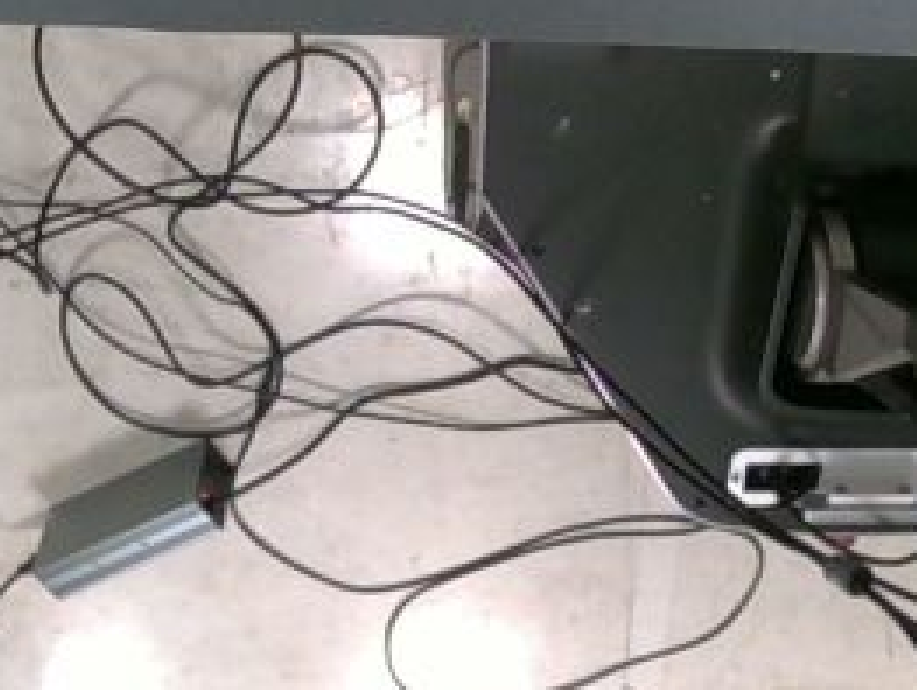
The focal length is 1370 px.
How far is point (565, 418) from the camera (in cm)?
144.6
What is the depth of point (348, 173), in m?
1.25
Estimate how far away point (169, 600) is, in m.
1.59
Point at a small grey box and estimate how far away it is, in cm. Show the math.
Pixel: (162, 506)
Edge pixels: (37, 560), (228, 474)
Span in pixels = sqrt((228 - 37)^2 + (560 - 474)^2) = 209 px
Real span: about 21.5 cm
Distance from the camera = focal length * real span / span in pixels = 1370 * 21.5 / 209 = 140.9 cm
